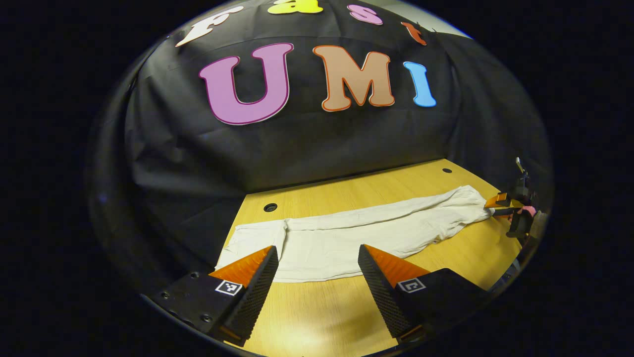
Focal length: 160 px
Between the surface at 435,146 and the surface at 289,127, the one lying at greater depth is the surface at 435,146.
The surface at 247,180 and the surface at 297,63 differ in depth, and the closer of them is the surface at 297,63.
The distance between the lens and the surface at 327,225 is 42.4 cm.
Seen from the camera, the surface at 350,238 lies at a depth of 36.4 cm.
